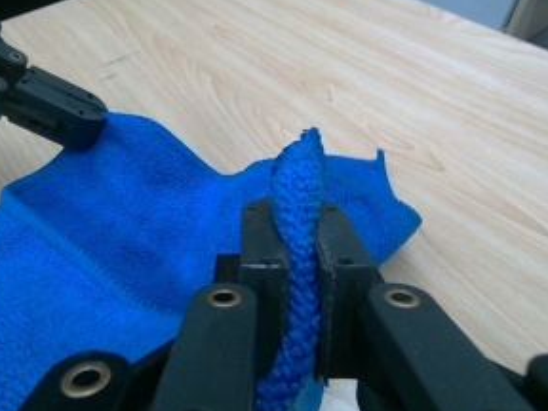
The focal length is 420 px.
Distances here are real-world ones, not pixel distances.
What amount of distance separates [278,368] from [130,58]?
350 mm

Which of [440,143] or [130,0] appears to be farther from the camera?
[130,0]

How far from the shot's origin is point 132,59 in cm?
35.8

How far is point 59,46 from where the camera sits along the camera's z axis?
1.230 ft

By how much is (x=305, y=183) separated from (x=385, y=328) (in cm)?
4.7

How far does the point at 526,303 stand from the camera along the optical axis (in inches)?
8.44

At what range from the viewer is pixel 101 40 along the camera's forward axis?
379 mm

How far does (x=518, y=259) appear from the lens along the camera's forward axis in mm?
230

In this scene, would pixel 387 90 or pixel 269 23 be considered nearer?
pixel 387 90

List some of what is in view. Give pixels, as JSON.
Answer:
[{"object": "blue cloth", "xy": [118, 227]}]

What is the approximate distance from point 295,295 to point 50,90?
0.537 feet

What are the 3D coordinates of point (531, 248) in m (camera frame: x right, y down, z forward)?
(0.143, 0.024, 0.235)

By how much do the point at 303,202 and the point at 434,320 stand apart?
0.139 feet

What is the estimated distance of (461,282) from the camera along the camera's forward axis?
0.727 ft

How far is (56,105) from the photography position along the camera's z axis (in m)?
0.181

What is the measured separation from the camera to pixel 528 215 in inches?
9.84

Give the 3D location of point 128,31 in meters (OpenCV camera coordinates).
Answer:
(-0.141, -0.168, 0.390)

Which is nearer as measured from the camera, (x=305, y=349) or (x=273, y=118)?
(x=305, y=349)
